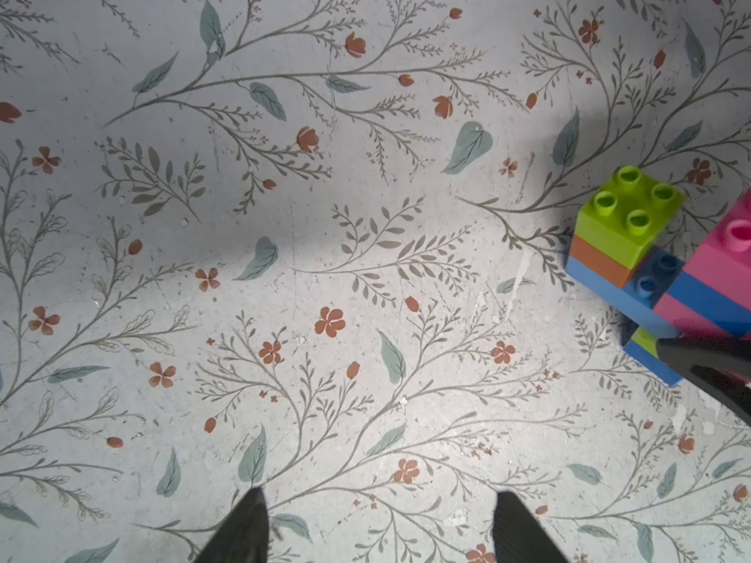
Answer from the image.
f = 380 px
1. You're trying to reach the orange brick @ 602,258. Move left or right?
Right.
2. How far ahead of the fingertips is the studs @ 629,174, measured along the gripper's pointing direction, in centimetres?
~11.7 cm.
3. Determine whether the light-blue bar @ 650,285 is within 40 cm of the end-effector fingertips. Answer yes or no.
Yes.
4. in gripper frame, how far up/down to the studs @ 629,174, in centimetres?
Up: 5.6 cm.
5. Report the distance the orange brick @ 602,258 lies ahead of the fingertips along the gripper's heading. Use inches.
~4.5 in.
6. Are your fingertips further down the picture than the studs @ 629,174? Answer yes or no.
Yes.
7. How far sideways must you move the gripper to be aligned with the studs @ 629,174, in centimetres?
Right: 10.9 cm.
